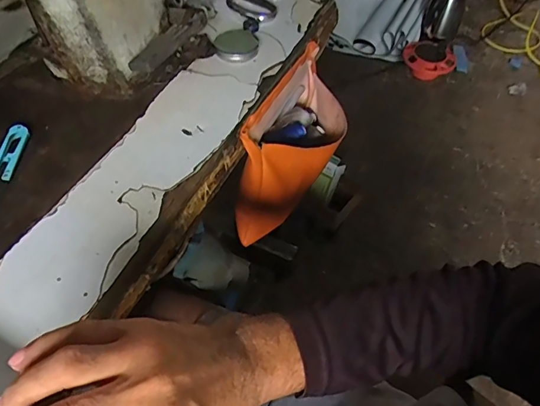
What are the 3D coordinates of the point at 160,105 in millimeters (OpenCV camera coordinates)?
(-119, -106, 492)

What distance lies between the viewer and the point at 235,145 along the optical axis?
487mm

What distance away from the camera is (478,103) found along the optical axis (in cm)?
168.2

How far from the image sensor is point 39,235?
1.283ft

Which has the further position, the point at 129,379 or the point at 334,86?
the point at 334,86

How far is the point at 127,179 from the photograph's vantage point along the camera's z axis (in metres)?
0.432

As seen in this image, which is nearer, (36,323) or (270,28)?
(36,323)

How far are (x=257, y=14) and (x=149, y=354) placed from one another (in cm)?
49.7

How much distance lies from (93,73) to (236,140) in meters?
0.170

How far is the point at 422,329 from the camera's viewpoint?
0.343 meters

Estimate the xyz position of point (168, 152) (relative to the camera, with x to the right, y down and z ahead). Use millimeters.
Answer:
(-102, -50, 456)

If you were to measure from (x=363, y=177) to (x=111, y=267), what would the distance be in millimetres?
1146

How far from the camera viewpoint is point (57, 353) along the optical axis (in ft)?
0.778

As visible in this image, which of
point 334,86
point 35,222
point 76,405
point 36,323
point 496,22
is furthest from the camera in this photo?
point 496,22

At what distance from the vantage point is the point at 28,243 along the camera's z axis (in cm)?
38.5

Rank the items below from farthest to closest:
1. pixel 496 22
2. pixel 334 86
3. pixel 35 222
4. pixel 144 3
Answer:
pixel 496 22, pixel 334 86, pixel 144 3, pixel 35 222

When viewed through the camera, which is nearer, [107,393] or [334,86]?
[107,393]

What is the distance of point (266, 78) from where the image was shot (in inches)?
21.07

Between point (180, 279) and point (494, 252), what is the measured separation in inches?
43.34

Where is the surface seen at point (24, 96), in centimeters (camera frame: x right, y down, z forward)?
(-27.9, -12.1, 51.3)

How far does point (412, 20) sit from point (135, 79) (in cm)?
170.5

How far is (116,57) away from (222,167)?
16.0 centimetres

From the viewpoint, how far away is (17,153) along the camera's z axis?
1.470 feet
